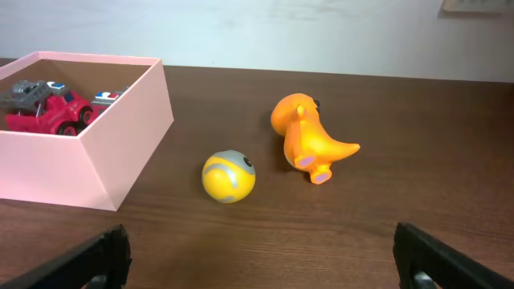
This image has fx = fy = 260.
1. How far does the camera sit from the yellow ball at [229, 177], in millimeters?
Somewhere near 261 mm.
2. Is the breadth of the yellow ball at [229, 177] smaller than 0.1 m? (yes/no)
yes
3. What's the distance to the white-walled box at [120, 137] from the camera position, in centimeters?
The depth is 28.1 cm.
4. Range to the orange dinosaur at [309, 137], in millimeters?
296 mm from the camera.
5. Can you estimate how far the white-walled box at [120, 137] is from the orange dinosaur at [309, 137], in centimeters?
The distance is about 20.7 cm.
